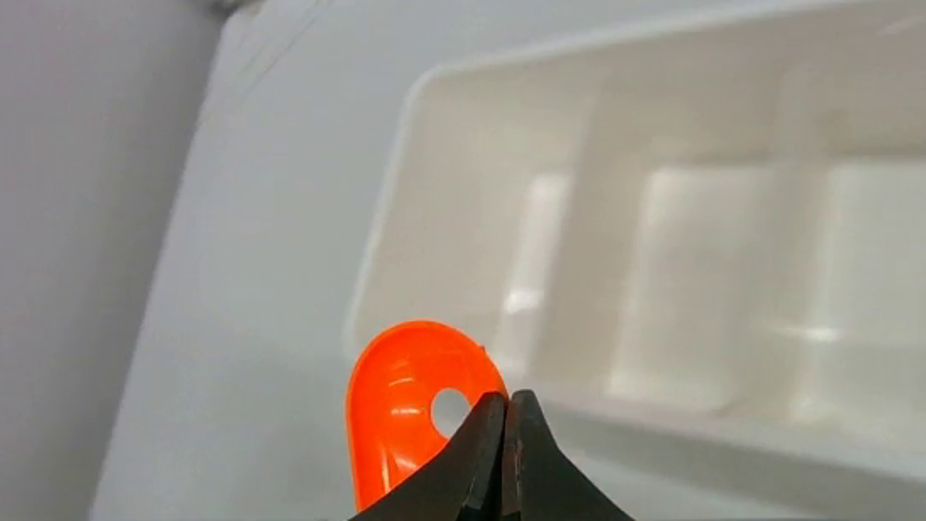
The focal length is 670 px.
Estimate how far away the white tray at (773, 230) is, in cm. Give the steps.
True size: about 17.1 cm
Edge pixels: (708, 19), (708, 452)
Size in pixels = 452 - 19 = 433 px
Distance = focal length * true size / size in pixels = 670 * 17.1 / 433 = 26.5 cm
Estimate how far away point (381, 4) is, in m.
0.529
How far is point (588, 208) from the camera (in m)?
0.289
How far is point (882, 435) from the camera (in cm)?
24.7
